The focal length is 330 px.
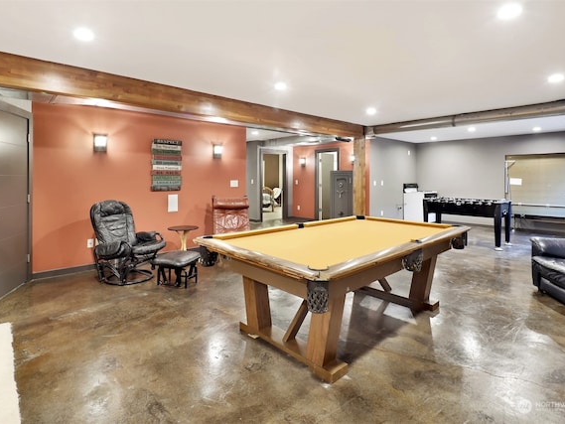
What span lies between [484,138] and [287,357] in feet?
29.5

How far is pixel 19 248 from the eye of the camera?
12.9 feet

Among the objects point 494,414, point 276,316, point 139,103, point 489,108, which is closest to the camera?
point 494,414

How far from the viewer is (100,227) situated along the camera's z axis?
421 cm

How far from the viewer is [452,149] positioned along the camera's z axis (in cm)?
954

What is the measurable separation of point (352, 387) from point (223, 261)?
4.03 feet

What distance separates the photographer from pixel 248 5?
2.31m

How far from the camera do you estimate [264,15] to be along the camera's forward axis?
2444mm

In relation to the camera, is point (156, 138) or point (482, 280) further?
point (156, 138)

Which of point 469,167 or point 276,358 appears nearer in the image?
point 276,358

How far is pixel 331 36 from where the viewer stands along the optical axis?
2814 millimetres

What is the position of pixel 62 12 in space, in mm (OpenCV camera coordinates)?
(-1597, -1444, 2345)

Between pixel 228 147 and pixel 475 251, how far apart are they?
484 cm

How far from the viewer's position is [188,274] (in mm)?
4452

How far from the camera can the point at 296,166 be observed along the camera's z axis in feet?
34.3

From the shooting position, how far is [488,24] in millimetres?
2656

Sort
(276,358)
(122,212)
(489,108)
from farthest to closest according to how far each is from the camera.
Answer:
1. (489,108)
2. (122,212)
3. (276,358)

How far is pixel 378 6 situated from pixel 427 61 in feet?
4.41

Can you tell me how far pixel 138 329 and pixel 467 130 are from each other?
7.93 m

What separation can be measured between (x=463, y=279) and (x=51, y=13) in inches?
200

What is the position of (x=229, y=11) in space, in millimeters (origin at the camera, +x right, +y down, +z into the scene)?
(-384, -1454, 2384)

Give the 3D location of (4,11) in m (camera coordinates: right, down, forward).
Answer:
(-1.99, -1.44, 2.31)
